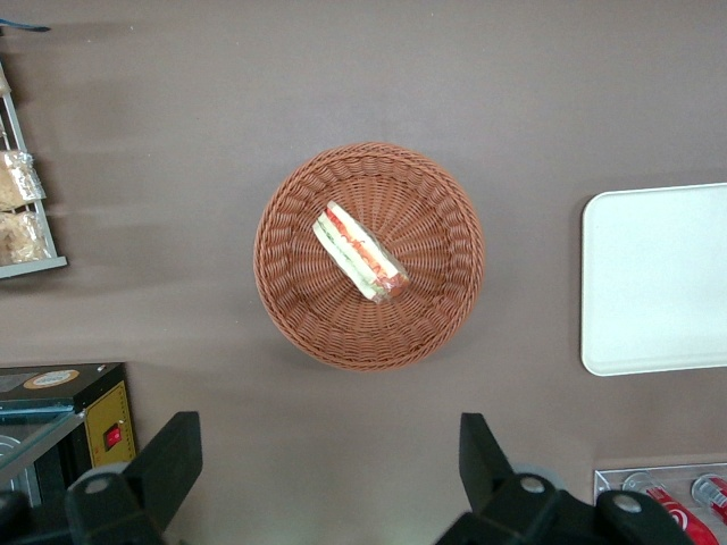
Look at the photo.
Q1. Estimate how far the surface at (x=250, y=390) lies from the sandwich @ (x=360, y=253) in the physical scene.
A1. approximately 0.289 meters

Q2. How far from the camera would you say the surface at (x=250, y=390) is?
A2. approximately 0.649 meters

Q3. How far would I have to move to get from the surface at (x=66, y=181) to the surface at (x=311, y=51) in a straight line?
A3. approximately 0.374 meters

